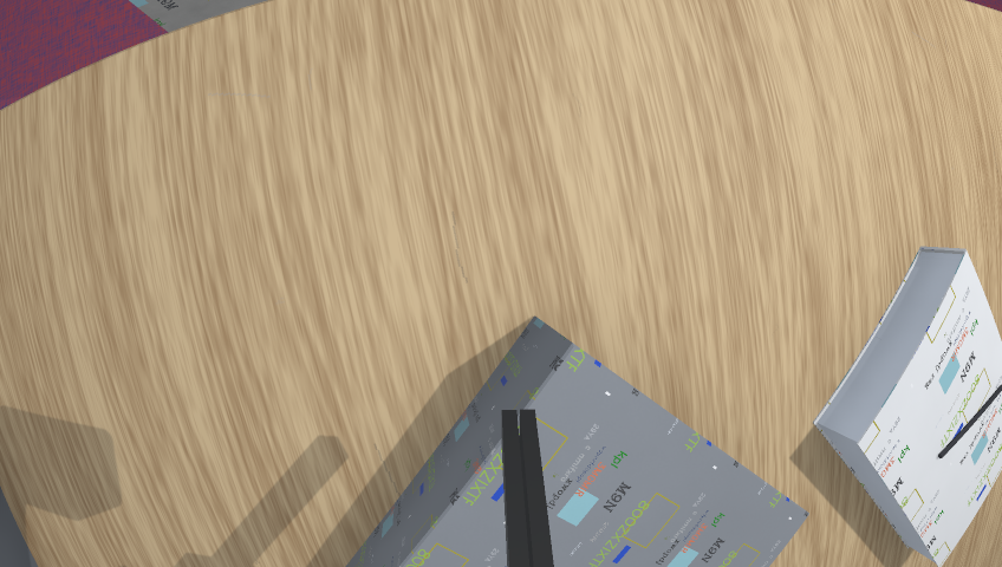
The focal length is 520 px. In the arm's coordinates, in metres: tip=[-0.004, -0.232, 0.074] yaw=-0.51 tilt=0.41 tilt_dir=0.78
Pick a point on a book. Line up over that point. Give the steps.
Book: pixel (924, 404)
Going straight down, the gripper lands at: (479, 348)
Offset right in the image ≈ 0.229 m
Offset up in the image ≈ -0.043 m
Image right, in the arm's axes = (cos(yaw), sin(yaw)) = (cos(-0.51), sin(-0.51)) = (0.873, -0.488)
Image up, in the arm's axes = (-sin(yaw), cos(yaw)) = (0.488, 0.873)
Move = offset right · image right + offset up · image up = 0.229 · (0.873, -0.488) + (-0.043) · (0.488, 0.873) = (0.179, -0.149) m
Goal = tip + move = (-0.004, -0.232) + (0.179, -0.149) = (0.175, -0.381) m
Length of the move = √(0.179² + (-0.149)²) = 0.233 m
Lined up already (within 0.02 m)? 0.233 ≥ 0.02, so no
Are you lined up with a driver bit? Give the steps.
Driver bit: pixel (970, 423)
Going straight down, the gripper lands at: (479, 348)
Offset right in the image ≈ 0.288 m
Offset up in the image ≈ -0.065 m
Image right, in the arm's axes = (cos(yaw), sin(yaw)) = (cos(-0.51), sin(-0.51)) = (0.873, -0.488)
Image up, in the arm's axes = (-sin(yaw), cos(yaw)) = (0.488, 0.873)
Move = offset right · image right + offset up · image up = 0.288 · (0.873, -0.488) + (-0.065) · (0.488, 0.873) = (0.220, -0.197) m
Goal = tip + move = (-0.004, -0.232) + (0.220, -0.197) = (0.216, -0.429) m
Length of the move = √(0.220² + (-0.197)²) = 0.295 m
Lined up (within 0.02 m)? 0.295 ≥ 0.02, so no
